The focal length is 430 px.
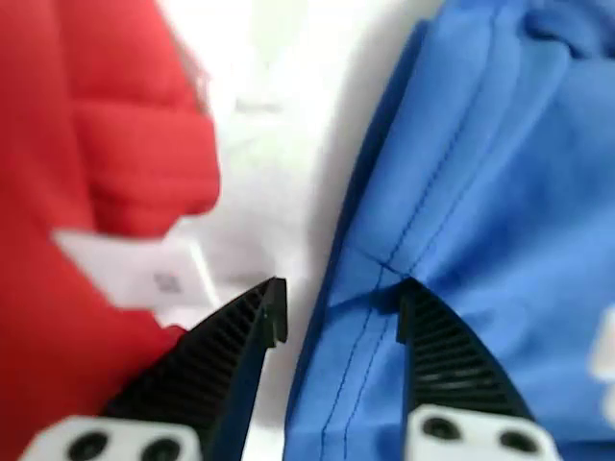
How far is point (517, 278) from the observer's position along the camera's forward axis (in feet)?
0.387

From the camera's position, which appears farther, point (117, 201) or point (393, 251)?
point (393, 251)

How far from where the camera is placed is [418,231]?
4.33 inches

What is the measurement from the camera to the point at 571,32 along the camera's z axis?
0.310ft

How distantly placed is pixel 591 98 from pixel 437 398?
0.248 ft

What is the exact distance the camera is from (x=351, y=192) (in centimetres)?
11.2

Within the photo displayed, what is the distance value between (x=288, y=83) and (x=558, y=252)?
8.1 cm

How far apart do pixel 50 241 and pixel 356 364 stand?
95mm

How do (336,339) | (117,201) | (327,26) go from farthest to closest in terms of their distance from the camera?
(336,339) > (327,26) > (117,201)

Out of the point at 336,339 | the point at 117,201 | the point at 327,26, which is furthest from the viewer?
the point at 336,339

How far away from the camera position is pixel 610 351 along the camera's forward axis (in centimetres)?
12.9

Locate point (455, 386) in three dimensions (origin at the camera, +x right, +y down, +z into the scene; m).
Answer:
(0.029, 0.031, 0.087)

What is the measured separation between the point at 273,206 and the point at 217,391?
4.8 cm

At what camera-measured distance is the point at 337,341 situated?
12.6 centimetres

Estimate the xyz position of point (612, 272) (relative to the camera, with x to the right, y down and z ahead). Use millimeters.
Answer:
(82, 11, 117)

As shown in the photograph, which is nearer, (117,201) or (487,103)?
(117,201)

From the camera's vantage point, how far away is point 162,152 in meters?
0.070

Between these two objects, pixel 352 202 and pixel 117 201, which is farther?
pixel 352 202

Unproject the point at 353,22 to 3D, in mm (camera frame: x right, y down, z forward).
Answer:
(10, -45, 95)

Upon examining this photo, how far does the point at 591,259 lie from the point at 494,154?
0.137ft

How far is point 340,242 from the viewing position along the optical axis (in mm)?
117

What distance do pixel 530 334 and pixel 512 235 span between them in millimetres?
34

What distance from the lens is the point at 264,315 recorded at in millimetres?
112
